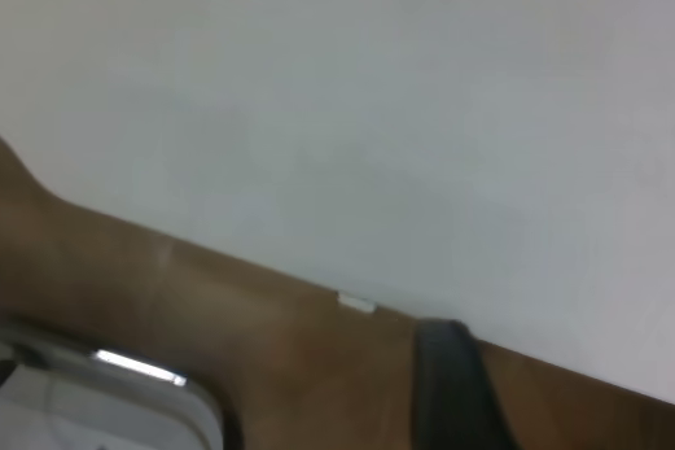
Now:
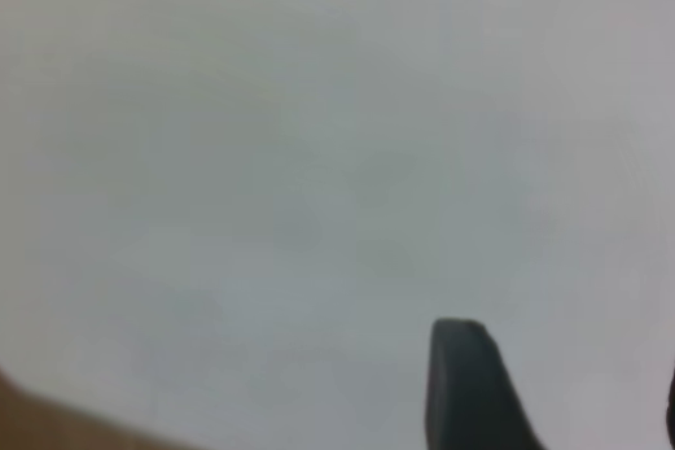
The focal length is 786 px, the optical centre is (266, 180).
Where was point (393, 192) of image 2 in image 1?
out of view
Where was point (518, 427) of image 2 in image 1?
on the gripper
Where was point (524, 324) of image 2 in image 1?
[574, 135]
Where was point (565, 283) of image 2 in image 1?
[625, 89]
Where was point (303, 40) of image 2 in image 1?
out of view
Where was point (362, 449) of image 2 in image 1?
[395, 260]
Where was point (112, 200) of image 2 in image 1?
[137, 5]
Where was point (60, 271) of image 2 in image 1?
[89, 84]
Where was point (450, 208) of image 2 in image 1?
[506, 7]
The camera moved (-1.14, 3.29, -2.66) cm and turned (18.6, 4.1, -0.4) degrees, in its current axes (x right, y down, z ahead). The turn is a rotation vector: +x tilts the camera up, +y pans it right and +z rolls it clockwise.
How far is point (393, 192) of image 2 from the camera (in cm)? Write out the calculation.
In image 1: out of view, so can't triangulate
Depth by eye: about 46.9 cm
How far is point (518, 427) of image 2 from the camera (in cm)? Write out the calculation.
In image 1: it moves with the camera, so can't triangulate
Depth by eye: about 9.5 cm
